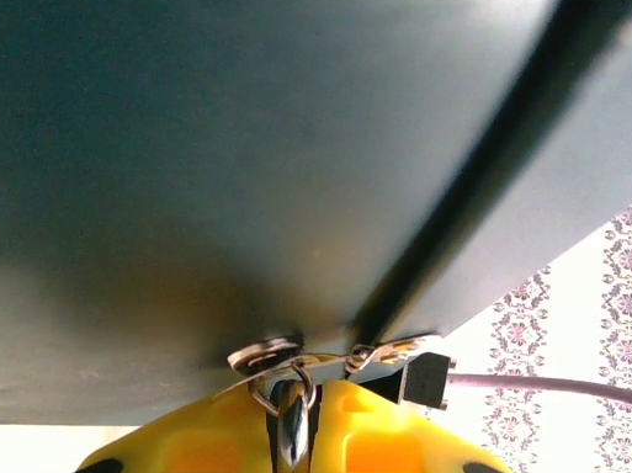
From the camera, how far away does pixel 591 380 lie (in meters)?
0.631

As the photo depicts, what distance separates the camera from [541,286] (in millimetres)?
659

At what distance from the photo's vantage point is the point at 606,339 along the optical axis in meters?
0.641

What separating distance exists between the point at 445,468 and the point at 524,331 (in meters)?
0.644

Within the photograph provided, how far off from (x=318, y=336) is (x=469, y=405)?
61.6 centimetres

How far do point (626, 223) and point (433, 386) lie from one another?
1.959 ft

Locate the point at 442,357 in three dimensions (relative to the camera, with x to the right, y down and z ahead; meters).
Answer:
(0.055, 0.052, 0.213)

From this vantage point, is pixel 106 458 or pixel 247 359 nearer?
pixel 106 458

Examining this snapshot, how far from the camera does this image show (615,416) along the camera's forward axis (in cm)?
62.2

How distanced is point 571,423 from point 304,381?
66.4 centimetres

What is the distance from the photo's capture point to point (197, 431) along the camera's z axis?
0.071 metres

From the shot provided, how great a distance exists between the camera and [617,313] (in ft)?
2.122

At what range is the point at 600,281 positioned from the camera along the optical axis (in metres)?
0.656

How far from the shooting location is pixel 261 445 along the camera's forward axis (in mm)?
68

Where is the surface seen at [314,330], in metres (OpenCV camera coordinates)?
(0.000, 0.015, 0.078)

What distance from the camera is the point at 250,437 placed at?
7.0 centimetres

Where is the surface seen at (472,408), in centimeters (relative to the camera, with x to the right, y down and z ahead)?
(19.9, 21.9, 63.0)

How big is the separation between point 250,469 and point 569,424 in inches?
26.75

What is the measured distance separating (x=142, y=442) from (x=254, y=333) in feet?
0.072
